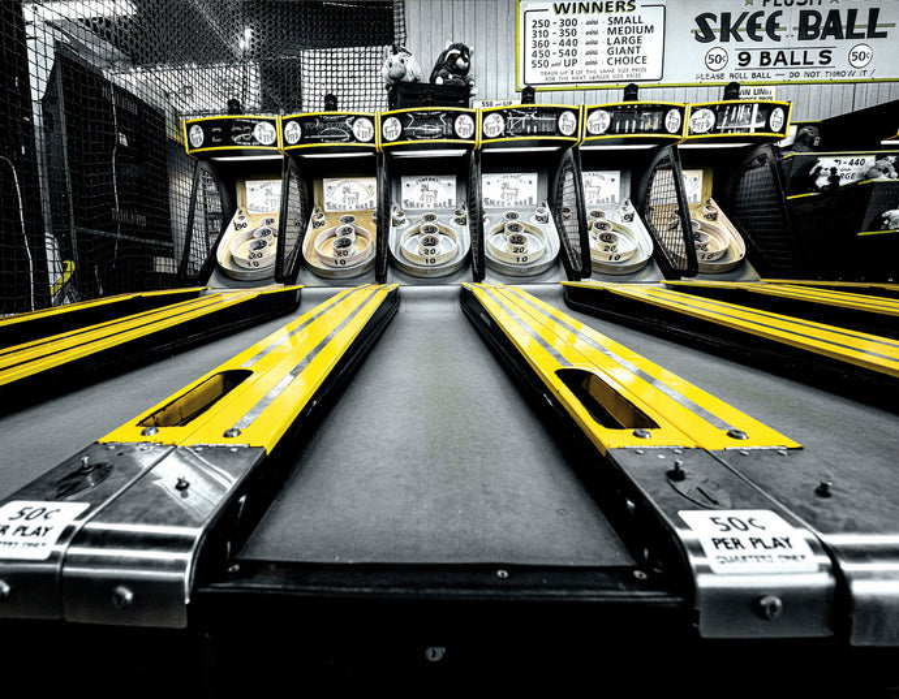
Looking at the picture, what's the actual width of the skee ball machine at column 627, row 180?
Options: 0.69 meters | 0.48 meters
0.69 meters
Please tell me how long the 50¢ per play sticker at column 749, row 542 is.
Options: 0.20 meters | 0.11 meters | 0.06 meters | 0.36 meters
0.20 meters
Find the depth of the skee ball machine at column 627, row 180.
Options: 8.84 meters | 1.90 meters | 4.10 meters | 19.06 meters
4.10 meters
